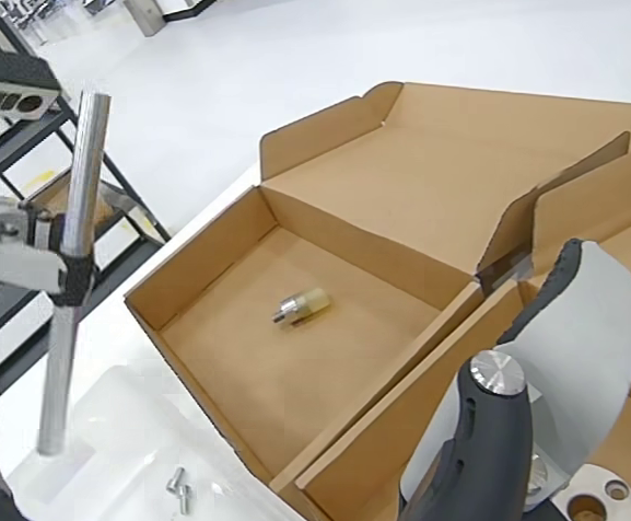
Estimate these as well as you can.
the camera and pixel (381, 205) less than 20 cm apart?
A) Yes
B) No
B
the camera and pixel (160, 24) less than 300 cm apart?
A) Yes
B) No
B
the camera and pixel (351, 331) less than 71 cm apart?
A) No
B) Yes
B
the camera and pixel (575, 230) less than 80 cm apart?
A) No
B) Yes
B
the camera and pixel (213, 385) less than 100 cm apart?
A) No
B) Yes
B
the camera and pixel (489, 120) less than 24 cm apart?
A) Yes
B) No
B
